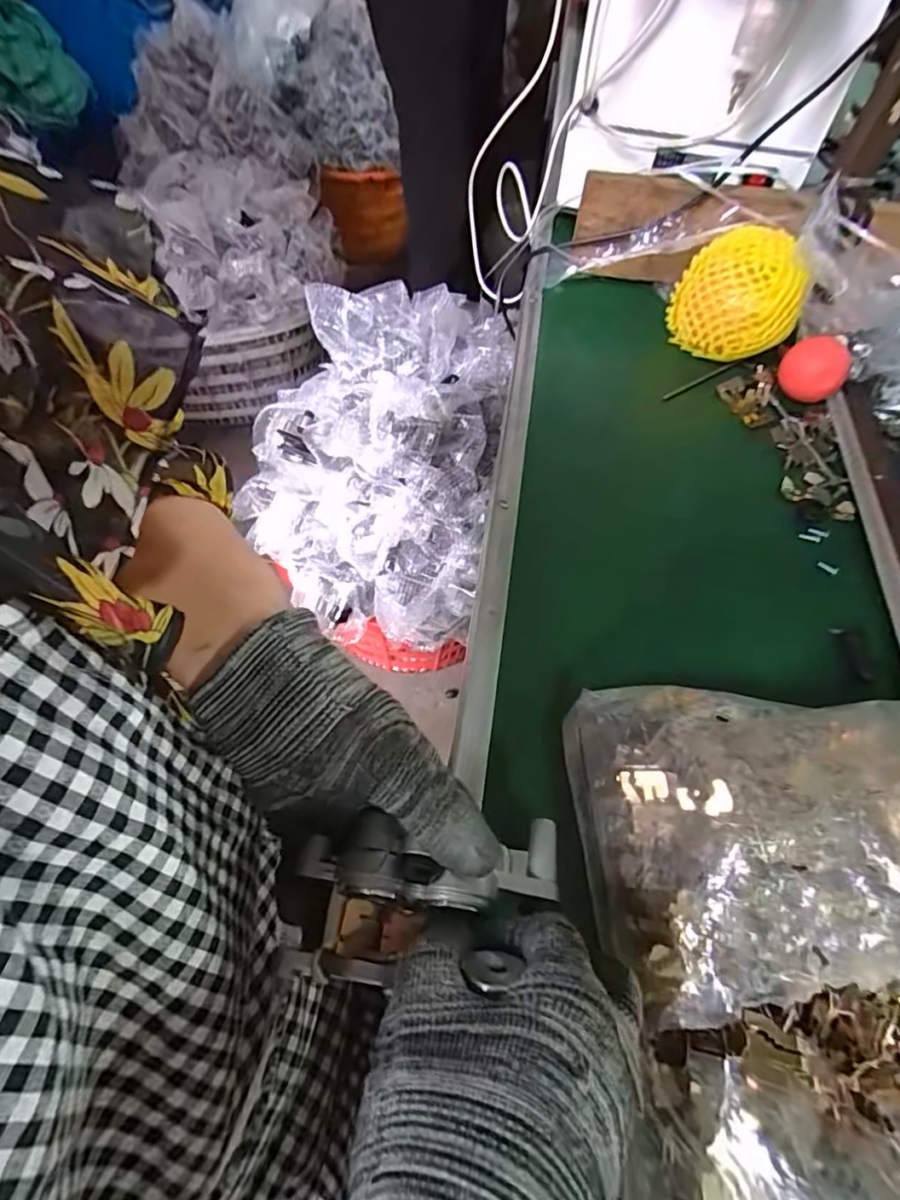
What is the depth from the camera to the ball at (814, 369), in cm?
46.5
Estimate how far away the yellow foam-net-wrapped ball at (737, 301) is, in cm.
47.3
